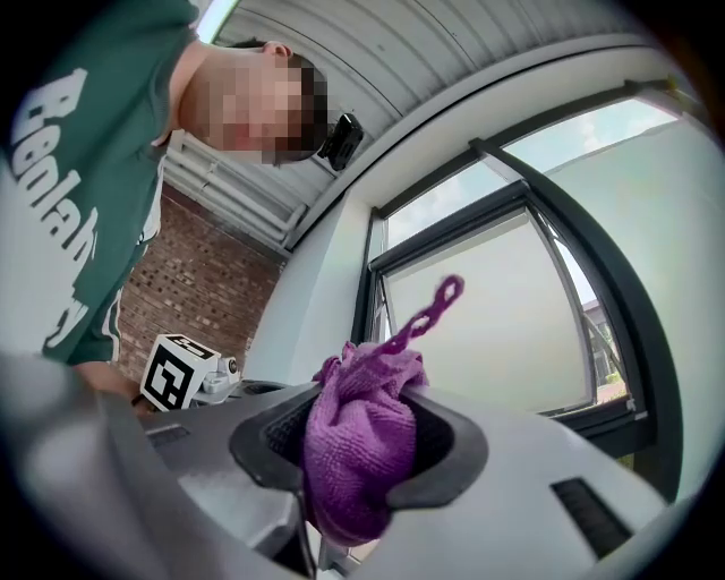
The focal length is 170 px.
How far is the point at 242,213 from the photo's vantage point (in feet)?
4.319

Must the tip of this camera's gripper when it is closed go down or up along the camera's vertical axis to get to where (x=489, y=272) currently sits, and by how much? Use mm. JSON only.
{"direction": "up", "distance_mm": 149}

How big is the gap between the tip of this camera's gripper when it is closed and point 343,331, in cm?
61.1

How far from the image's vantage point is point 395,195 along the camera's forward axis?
3.880ft

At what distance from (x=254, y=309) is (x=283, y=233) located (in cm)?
77.7

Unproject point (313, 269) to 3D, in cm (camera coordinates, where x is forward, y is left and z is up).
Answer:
(82.3, 23.8, 13.6)

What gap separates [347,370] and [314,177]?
5.718ft

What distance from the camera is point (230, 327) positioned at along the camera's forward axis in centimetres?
123.0

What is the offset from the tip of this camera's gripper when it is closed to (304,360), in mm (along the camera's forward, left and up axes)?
(438, 187, -166)

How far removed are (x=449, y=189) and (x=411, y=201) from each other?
29.2cm

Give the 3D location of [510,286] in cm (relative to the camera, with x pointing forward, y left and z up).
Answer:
(51.4, -55.2, 3.9)

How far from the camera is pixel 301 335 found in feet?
1.872

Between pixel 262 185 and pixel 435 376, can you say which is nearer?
pixel 435 376

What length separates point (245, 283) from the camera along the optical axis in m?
1.419

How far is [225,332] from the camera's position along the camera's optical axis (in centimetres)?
119.4

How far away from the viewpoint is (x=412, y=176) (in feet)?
3.415

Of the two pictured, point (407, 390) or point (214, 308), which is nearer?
point (407, 390)

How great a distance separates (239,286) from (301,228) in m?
0.825

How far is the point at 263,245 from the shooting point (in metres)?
1.643

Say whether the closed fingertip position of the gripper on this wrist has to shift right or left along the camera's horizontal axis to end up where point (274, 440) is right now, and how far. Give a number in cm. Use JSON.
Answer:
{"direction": "left", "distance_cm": 2.9}

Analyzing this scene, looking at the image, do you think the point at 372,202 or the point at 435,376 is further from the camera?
the point at 372,202

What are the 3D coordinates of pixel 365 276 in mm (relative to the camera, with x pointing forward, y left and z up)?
(888, -21, 102)

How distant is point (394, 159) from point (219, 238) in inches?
66.21

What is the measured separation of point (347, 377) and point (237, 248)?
189.1 centimetres

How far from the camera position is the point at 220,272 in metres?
1.278

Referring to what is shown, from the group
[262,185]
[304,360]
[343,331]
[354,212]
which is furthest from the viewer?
[262,185]

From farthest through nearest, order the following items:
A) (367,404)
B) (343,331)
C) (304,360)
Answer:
(343,331)
(304,360)
(367,404)
